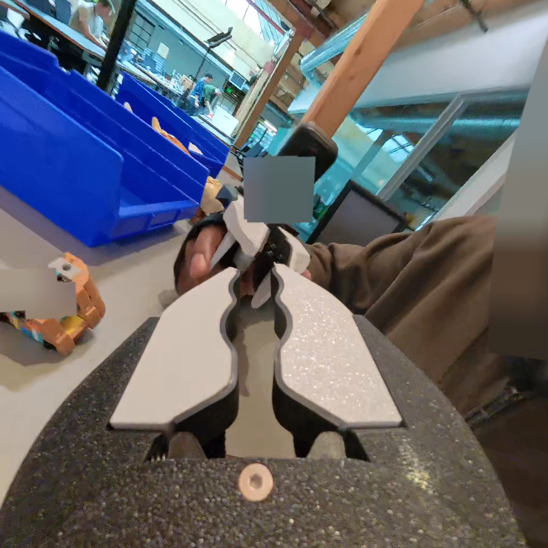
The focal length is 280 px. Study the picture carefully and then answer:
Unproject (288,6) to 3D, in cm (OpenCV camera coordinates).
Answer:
(20.0, -431.6, 492.9)

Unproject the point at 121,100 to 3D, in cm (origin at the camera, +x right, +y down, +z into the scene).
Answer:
(-42.9, -47.5, 79.3)

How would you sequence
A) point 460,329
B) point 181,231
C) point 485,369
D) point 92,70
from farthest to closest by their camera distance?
1. point 92,70
2. point 181,231
3. point 460,329
4. point 485,369

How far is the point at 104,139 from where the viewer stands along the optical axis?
1.418 ft

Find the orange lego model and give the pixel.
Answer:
(68, 314)

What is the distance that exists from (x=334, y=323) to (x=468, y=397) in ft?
0.85

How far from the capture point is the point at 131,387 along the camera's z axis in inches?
2.66

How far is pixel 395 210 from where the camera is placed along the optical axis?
0.98 metres

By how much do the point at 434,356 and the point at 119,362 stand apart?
335 mm

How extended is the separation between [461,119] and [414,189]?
2.925 feet

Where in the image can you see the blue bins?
(42, 158)

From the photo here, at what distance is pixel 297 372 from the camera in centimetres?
7.4

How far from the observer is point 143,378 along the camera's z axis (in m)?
0.07

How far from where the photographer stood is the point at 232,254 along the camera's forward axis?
248 millimetres

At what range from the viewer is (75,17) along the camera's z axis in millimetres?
3652

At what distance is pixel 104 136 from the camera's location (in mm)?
432

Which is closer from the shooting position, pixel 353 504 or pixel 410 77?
pixel 353 504

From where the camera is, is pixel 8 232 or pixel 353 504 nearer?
pixel 353 504

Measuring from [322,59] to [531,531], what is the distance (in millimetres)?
5625
